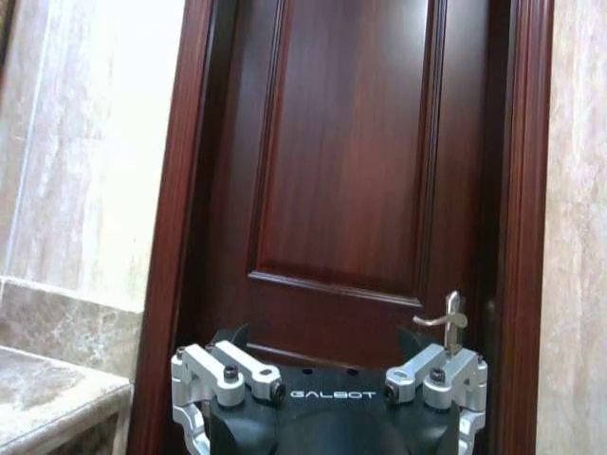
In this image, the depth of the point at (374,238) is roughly 73.8cm.
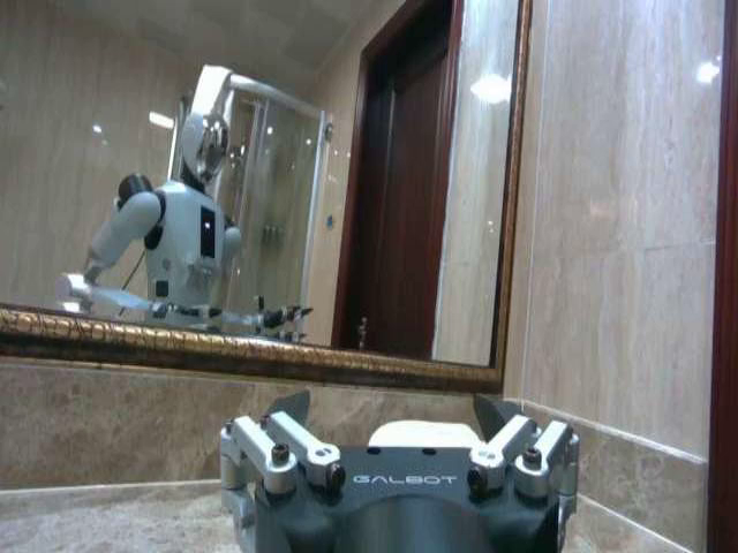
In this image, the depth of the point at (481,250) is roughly 115.3cm.
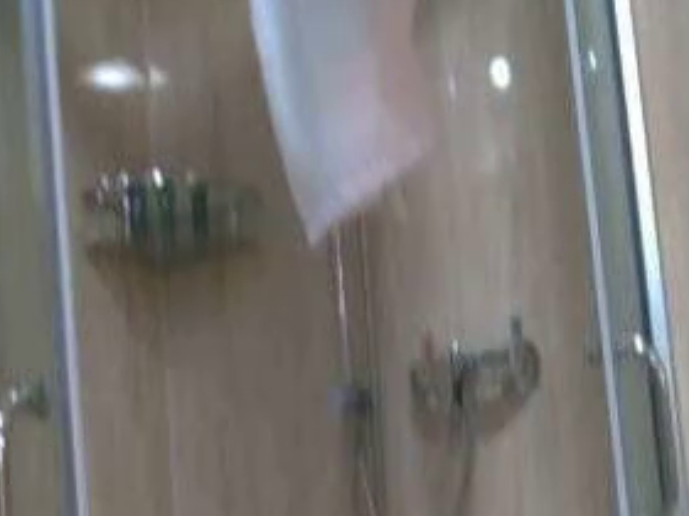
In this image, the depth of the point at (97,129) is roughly 138.2cm.
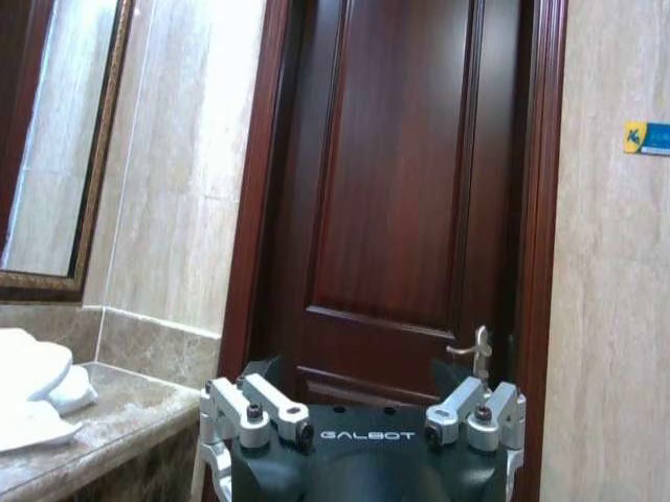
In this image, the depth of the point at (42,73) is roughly 113.6cm.
